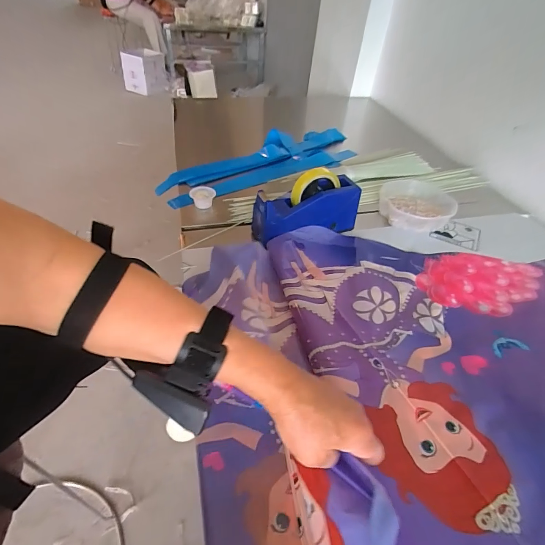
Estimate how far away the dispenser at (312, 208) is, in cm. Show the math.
Endpoints: (252, 214), (361, 195)
Actual size ≈ 21.1 cm
Size in the image = √((361 - 252)² + (214 - 195)²) = 111 px
Focal length ≈ 330 px
Depth = focal length × actual size / size in the image = 330 × 21.1 / 111 = 62.7 cm
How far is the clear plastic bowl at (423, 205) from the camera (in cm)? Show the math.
Endpoints: (378, 200), (456, 213)
Actual size ≈ 17.5 cm
Size in the image = √((456 - 378)² + (213 - 200)²) = 79 px
Depth = focal length × actual size / size in the image = 330 × 17.5 / 79 = 73.1 cm
